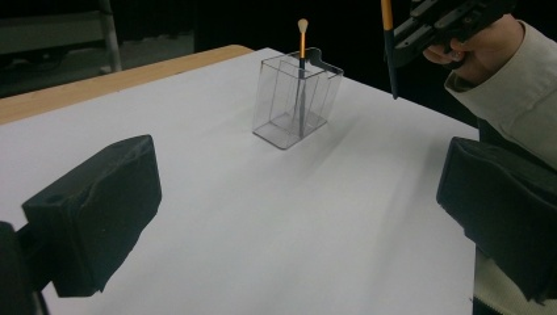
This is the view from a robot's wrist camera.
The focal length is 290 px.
The depth gap between the spot at pixel 246,263 and the farther holder at 296,99 is 9.3 cm.
Measured point to point, the held brush at 389,53 and the holder at 296,99 are 11.4 cm apart.
A straight line from the spot at pixel 284,202 to the spot at pixel 246,263 would be 8.4 cm long.
From the viewpoint of this photo, the spot at pixel 411,213 is 32.9 cm away.
From the look of it, the held brush at 389,53 is 26.4 cm from the camera.
